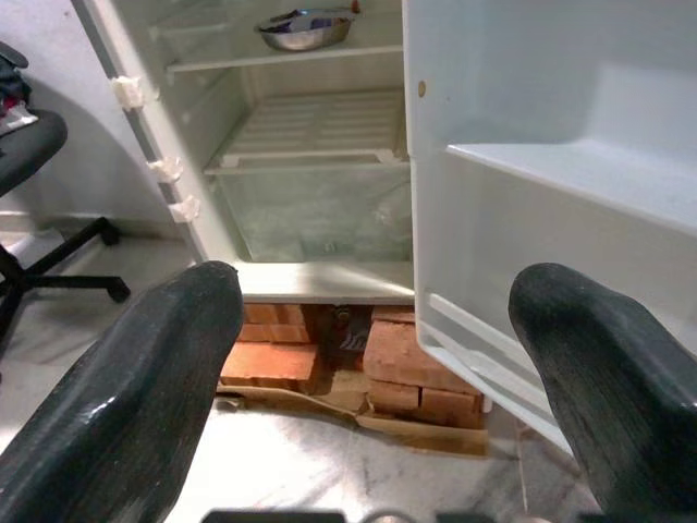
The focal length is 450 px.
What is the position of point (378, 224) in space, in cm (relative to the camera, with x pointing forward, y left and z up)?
(82.6, -5.2, 6.8)

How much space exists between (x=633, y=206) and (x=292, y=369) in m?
0.742

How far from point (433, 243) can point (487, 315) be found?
116mm

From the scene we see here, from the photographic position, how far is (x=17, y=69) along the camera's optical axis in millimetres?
1048

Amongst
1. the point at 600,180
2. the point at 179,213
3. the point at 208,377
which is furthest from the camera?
the point at 179,213

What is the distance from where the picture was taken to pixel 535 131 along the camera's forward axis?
41.7cm

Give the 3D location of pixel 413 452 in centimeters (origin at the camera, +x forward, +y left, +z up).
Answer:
(84.7, -12.1, -36.7)

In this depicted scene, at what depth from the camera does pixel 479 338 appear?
57.0 cm

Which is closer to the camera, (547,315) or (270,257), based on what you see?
(547,315)

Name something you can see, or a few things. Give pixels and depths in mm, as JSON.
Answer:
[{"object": "crisper drawer", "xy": [315, 207], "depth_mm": 818}, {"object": "bricks", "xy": [414, 369], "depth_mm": 780}]

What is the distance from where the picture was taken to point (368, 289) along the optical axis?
839 mm

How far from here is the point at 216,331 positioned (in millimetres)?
89

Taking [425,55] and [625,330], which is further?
[425,55]

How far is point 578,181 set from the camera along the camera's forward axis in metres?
0.369

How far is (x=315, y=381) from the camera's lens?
949 millimetres

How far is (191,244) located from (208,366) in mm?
757

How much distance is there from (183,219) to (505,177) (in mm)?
546

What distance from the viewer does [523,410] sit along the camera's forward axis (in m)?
0.570
